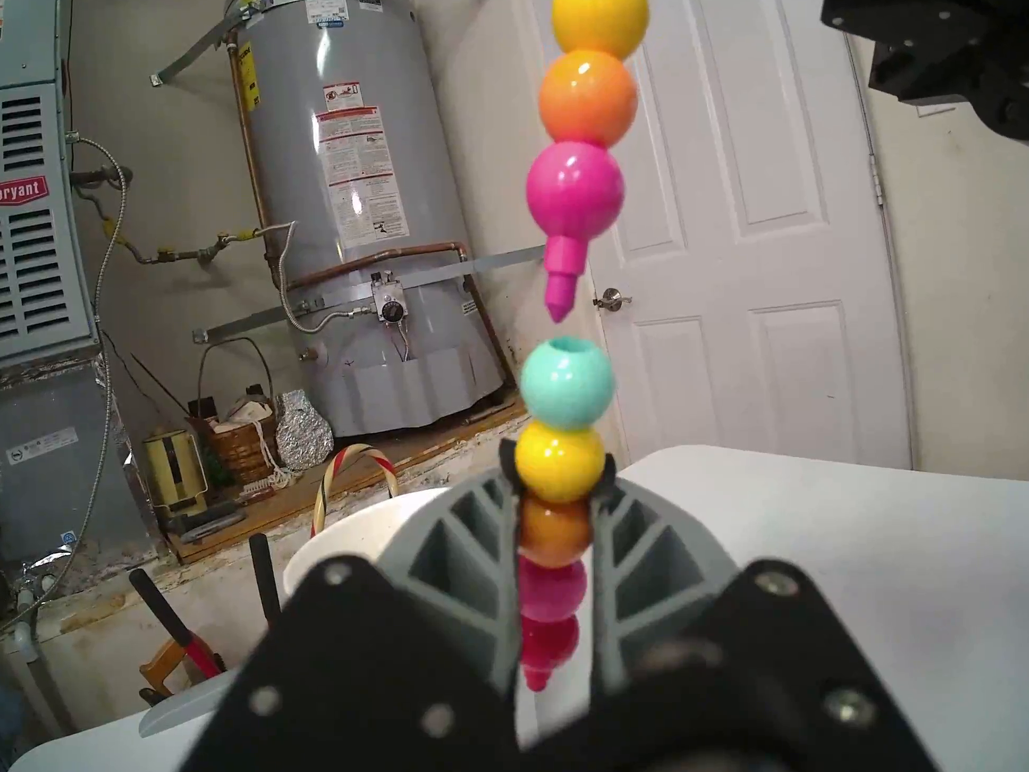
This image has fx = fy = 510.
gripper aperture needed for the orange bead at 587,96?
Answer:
18 millimeters.
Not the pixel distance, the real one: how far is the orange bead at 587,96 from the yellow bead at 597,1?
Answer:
18 millimeters.
